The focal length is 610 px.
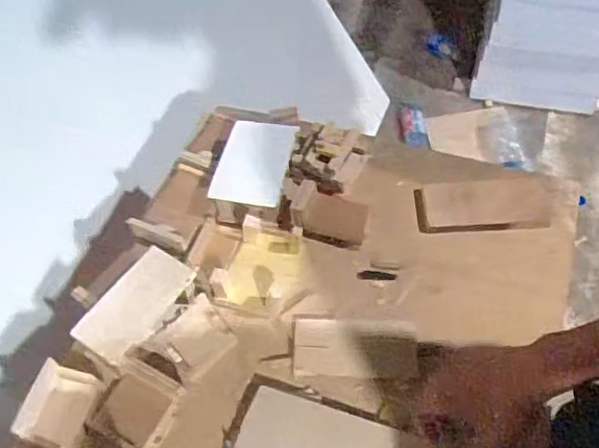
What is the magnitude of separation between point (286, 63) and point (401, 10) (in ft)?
1.347

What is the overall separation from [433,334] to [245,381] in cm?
21.7

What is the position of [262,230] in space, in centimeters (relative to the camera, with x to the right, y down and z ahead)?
(-4.6, 0.8, 75.9)

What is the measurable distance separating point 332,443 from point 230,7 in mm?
1274

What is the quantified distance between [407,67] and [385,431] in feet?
5.250

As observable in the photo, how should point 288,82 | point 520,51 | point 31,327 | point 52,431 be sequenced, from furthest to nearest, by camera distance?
1. point 288,82
2. point 520,51
3. point 31,327
4. point 52,431

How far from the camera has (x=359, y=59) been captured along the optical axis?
1.889m

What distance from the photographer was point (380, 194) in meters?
0.817

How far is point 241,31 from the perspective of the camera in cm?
167.9

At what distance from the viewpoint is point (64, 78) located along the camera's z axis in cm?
157.3

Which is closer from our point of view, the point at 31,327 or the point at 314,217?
the point at 314,217

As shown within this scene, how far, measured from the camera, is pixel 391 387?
2.150 feet

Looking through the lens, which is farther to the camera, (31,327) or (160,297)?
(31,327)

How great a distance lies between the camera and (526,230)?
2.497ft

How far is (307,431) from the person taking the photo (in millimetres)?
620

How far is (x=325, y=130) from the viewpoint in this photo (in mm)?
802

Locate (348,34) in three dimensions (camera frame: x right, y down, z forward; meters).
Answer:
(0.146, -0.571, 1.842)

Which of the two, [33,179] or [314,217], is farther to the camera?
[33,179]

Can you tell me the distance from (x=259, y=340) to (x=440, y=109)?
1.296 meters

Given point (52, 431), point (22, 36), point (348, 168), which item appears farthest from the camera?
point (22, 36)

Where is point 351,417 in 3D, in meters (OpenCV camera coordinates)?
(0.053, 0.198, 0.625)

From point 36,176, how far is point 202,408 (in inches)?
49.67

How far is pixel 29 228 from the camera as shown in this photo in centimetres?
176.8
